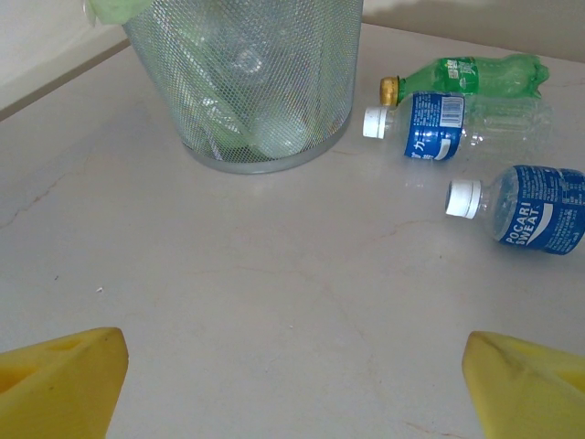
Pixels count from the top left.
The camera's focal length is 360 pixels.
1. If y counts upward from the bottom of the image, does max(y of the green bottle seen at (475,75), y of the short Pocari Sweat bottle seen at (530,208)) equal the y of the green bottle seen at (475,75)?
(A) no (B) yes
(B)
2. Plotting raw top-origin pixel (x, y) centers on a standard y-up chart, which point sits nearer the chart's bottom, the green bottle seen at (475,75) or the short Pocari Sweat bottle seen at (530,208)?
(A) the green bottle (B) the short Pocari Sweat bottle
(A)
